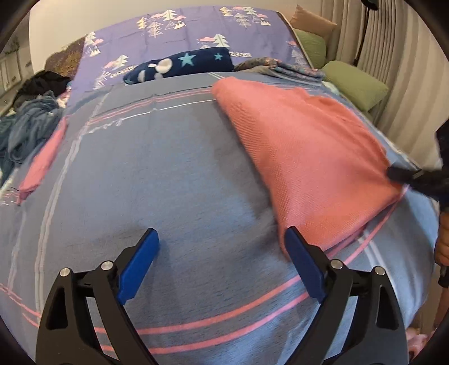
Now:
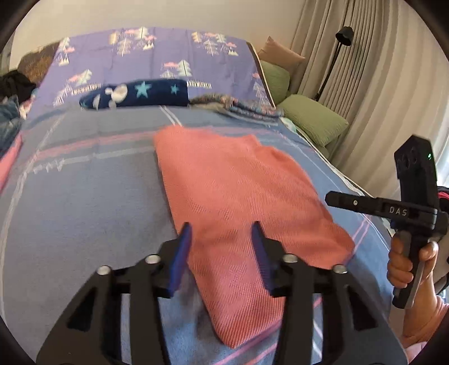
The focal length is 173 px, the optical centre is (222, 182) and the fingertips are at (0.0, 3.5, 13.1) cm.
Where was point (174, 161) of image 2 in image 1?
[238, 102]
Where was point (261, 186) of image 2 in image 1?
[317, 122]
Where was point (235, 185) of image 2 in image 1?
[295, 118]
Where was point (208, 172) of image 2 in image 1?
[270, 108]
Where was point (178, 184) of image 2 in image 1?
[246, 117]
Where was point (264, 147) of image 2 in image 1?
[313, 97]
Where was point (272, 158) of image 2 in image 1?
[320, 104]
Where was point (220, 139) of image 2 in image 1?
[274, 89]
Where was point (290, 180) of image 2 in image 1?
[340, 118]
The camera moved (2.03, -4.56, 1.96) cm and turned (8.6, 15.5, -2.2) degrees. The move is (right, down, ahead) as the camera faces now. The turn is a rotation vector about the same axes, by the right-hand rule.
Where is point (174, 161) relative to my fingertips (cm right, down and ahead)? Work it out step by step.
In image 1: (238, 102)
Lens distortion: too large to triangulate
Depth by eye ≈ 18.3 cm
Right of the camera = (x − centre x) × depth ÷ focal length = (174 − 222) × 18.3 ÷ 173 = -5.1 cm
Down from the camera = (y − centre y) × depth ÷ focal length = (161 − 182) × 18.3 ÷ 173 = -2.2 cm
From the fingertips = (right, down, depth) − fingertips = (-5.1, -2.2, 18.3) − (0.0, 3.5, 13.1) = (-5.1, -5.7, 5.2) cm
Between the fingers? no
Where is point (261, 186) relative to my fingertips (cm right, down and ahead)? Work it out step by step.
In image 1: (317, 122)
Lens distortion: too large to triangulate
Depth by eye ≈ 19.5 cm
Right of the camera = (x − centre x) × depth ÷ focal length = (261 − 222) × 19.5 ÷ 173 = 4.4 cm
Down from the camera = (y − centre y) × depth ÷ focal length = (186 − 182) × 19.5 ÷ 173 = 0.5 cm
From the fingertips = (right, down, depth) − fingertips = (4.4, 0.5, 19.5) − (0.0, 3.5, 13.1) = (4.4, -3.0, 6.4) cm
Between the fingers? no
